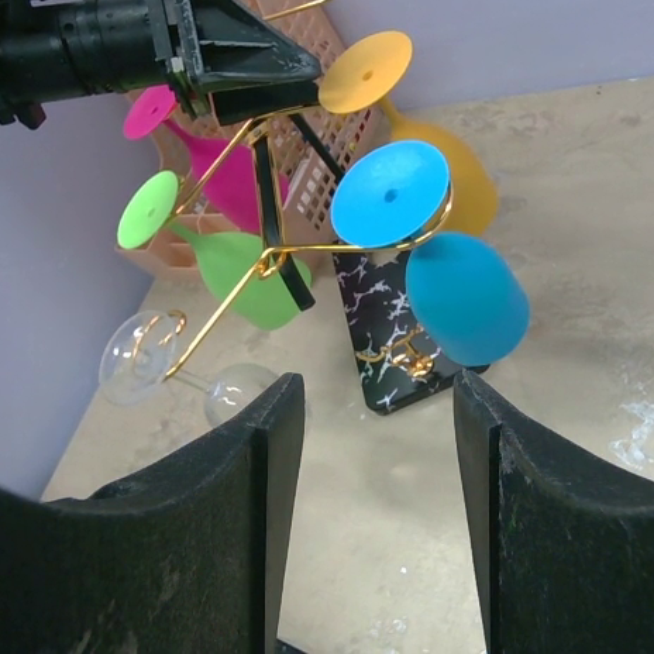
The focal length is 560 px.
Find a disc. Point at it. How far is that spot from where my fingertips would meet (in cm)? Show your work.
Where the fingertips would meet: at (377, 382), depth ≈ 15.0 cm
Disc: at (392, 192), depth ≈ 32.3 cm
Ahead = object depth - fingertip depth = 32.3 - 15.0 = 17.3 cm
Right of the fingertips ≈ 0.7 cm
Down from the fingertips ≈ -9.2 cm
Straight-line distance = √(ahead² + right² + down²) = √(17.3² + 0.7² + (-9.2)²) = 19.6 cm
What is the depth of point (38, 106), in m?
0.376
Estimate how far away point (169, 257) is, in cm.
83.2
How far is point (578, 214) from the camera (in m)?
0.606
